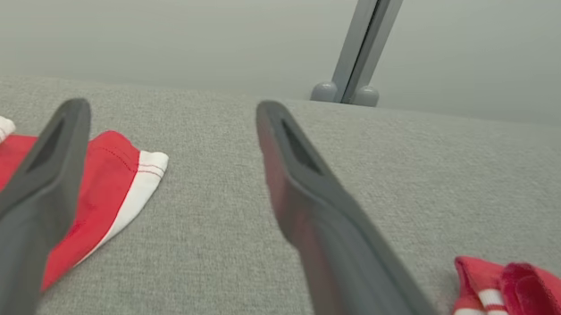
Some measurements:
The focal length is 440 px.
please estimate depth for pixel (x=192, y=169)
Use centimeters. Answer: about 30.7 cm
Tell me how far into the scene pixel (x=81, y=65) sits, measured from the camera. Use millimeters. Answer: about 653 mm
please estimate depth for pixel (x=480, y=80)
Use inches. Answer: about 31.2 in
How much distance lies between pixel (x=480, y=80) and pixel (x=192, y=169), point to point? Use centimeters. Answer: about 63.6 cm
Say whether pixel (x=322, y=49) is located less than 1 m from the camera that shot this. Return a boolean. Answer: true
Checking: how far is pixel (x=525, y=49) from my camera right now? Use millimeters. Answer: about 766 mm
